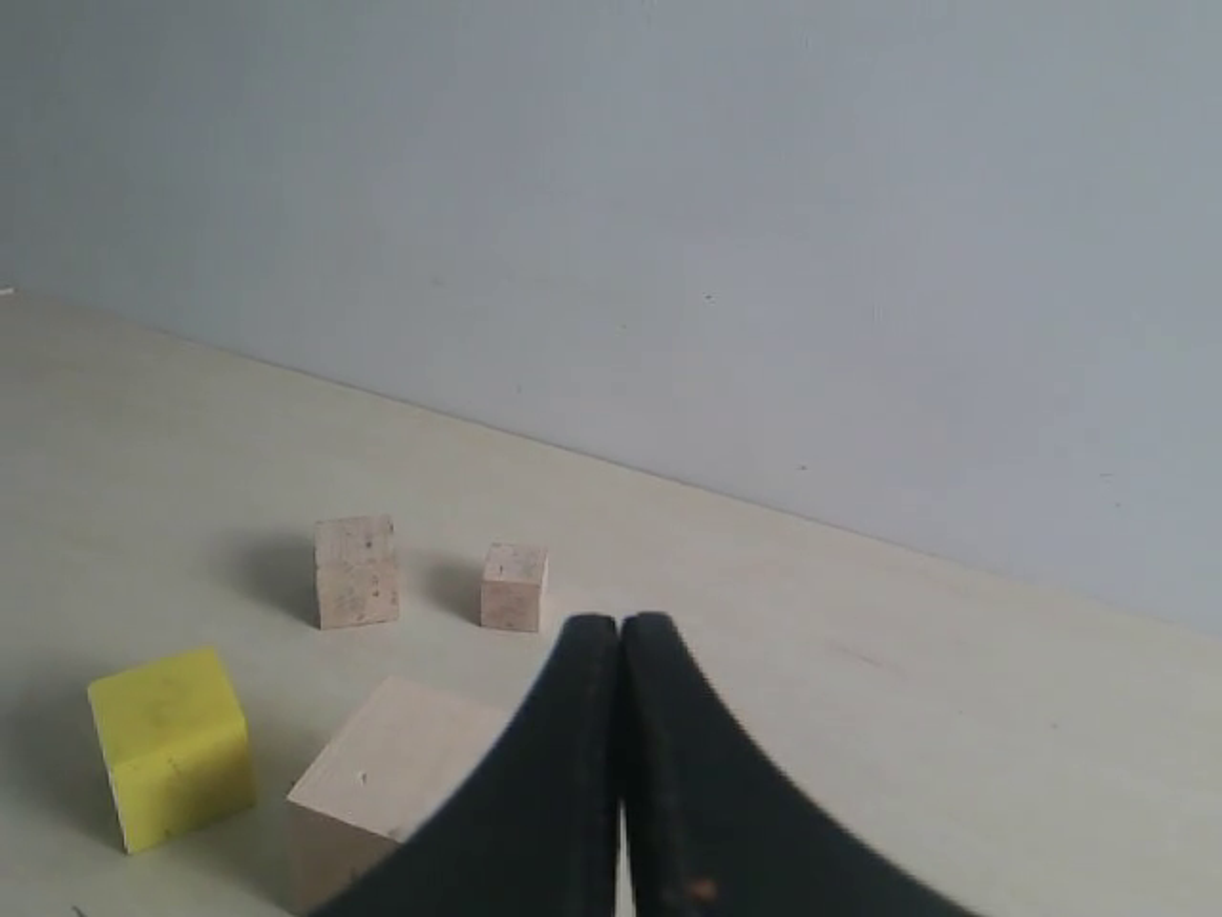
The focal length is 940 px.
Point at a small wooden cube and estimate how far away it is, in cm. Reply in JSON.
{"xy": [516, 568], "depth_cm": 61.4}
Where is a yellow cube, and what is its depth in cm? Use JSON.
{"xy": [167, 715], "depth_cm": 45.7}
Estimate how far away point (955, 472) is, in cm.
69.6
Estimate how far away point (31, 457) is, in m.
0.76
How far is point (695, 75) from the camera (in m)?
0.65
